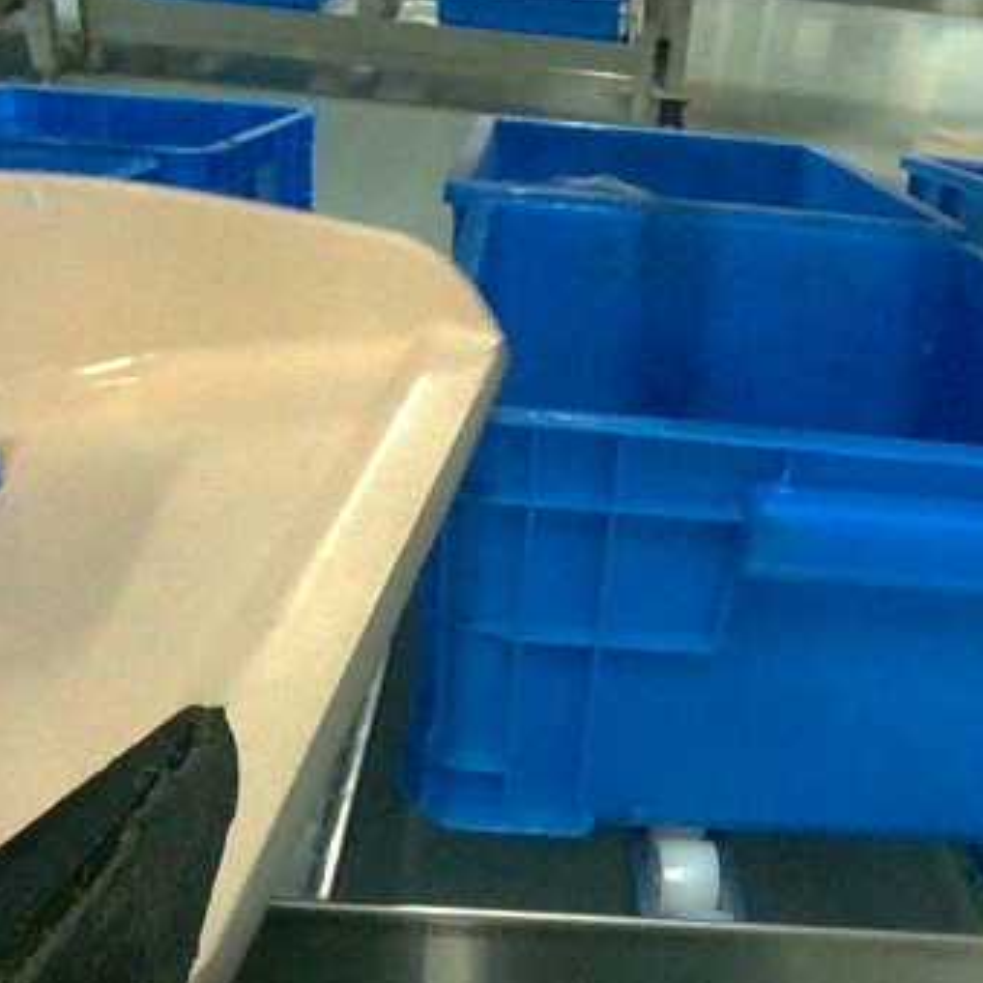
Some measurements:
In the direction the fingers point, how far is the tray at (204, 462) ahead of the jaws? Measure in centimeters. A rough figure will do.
approximately 19 cm
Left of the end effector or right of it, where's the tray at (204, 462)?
left
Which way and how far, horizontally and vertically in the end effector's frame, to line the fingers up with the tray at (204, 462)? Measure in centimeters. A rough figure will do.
11 cm left, 7 cm down
